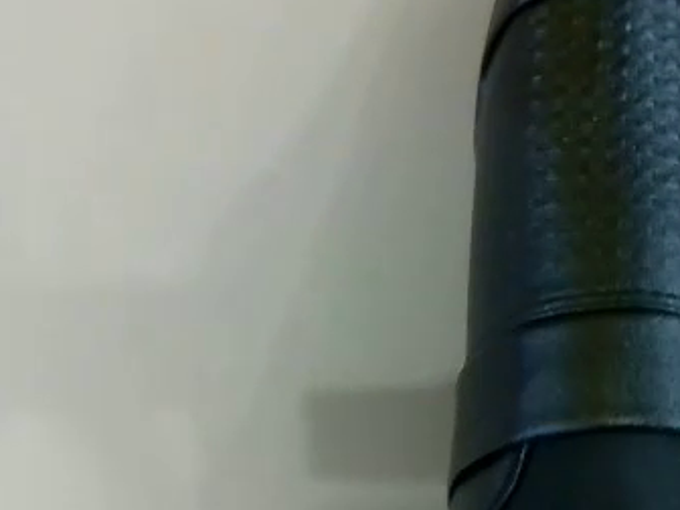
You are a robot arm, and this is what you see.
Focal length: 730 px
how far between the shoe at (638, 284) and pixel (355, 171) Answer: 9.3 centimeters.
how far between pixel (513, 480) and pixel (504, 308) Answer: 3.6 centimeters.
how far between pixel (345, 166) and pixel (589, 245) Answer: 8.3 centimeters.
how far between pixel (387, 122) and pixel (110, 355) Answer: 10.7 centimeters.
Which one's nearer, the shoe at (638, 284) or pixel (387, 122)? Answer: The shoe at (638, 284).
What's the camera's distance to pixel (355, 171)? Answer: 19.9 centimeters.
